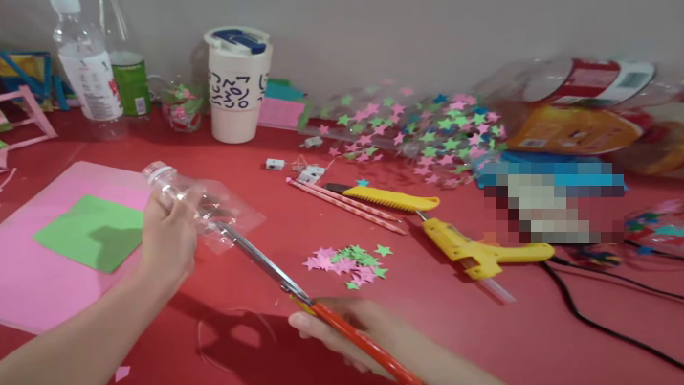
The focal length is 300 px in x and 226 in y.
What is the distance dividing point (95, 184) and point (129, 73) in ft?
0.719

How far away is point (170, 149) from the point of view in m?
0.461

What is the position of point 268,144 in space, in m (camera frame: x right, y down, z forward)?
(-0.121, -0.108, 0.535)

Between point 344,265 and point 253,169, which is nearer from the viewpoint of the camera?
point 344,265

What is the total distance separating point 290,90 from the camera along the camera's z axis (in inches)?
21.67

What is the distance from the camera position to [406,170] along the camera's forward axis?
1.834 ft

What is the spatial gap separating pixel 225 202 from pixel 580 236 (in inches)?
17.99

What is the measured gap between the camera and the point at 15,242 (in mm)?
239

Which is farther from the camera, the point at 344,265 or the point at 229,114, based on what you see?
the point at 229,114

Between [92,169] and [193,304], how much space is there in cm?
32.3

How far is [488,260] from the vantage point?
41.2cm

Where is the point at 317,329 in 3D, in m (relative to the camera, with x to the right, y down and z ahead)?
(-0.011, 0.121, 0.200)

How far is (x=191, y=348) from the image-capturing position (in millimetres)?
226

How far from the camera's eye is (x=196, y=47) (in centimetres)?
48.7

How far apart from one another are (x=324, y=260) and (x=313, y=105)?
0.374 metres

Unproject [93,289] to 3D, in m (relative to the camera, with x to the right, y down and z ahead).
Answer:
(-0.246, 0.127, 0.233)

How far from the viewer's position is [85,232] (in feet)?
0.932

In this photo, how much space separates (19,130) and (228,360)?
0.599 m

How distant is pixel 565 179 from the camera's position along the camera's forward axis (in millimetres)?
604

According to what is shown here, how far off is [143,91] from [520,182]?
585mm
